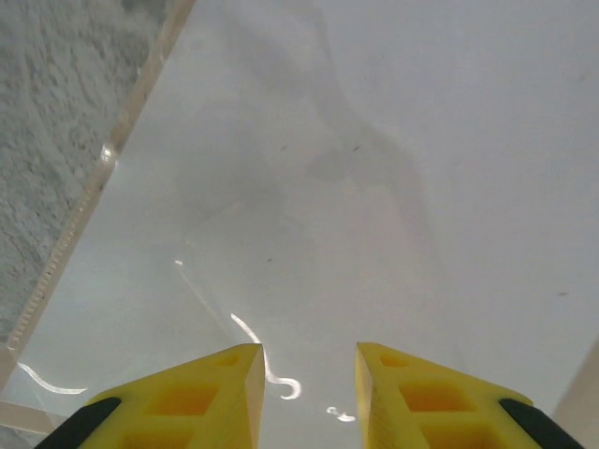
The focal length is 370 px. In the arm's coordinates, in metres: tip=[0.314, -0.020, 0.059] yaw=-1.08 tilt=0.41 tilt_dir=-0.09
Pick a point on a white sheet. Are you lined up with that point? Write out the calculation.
White sheet: at (374, 168)
Where the gripper would land: (281, 307)
Offset right in the picture ≈ 0.035 m
Offset up in the picture ≈ 0.051 m
Picture right, in the arm's axes = (cos(yaw), sin(yaw)) = (cos(-1.08), sin(-1.08)) = (0.471, -0.882)
Picture up, in the arm's axes = (-sin(yaw), cos(yaw)) = (0.882, 0.471)
Move = offset right * picture right + offset up * picture up = 0.035 * (0.471, -0.882) + 0.051 * (0.882, 0.471) = (0.061, -0.007) m
Goal = tip + move = (0.314, -0.020) + (0.061, -0.007) = (0.375, -0.027) m
Distance to move = sqrt(0.061^2 + (-0.007)^2) = 0.061 m
Lined up (within 0.02 m)? 0.061 >= 0.02, so no
